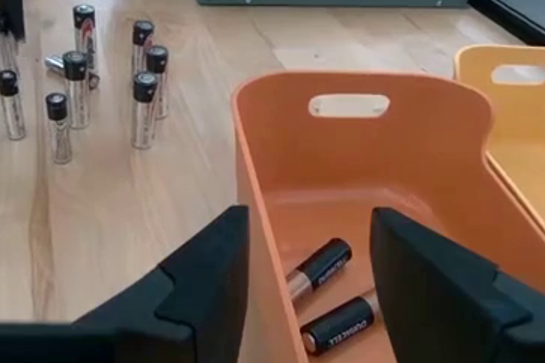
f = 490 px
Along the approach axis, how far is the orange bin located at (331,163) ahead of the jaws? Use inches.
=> 6.4
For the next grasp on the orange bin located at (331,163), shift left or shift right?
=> right
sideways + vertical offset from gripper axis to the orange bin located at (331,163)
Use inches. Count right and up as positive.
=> 1.1, -2.2
